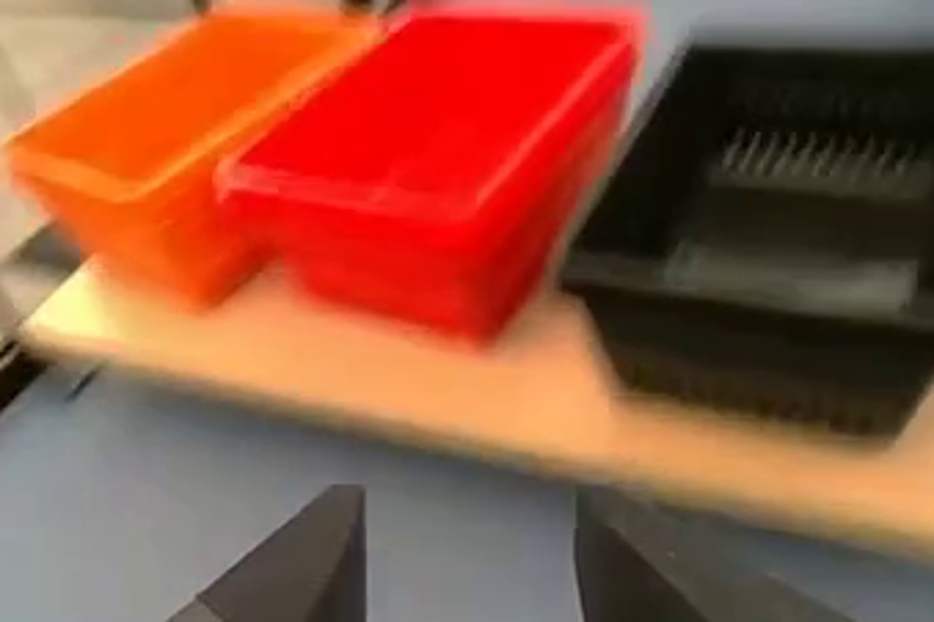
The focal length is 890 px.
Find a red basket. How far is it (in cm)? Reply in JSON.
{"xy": [398, 158], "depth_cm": 41.2}
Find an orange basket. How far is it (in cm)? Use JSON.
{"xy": [117, 158], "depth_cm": 43.5}
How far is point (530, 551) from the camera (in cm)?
32.0
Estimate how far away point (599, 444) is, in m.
0.29
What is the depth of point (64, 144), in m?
0.41
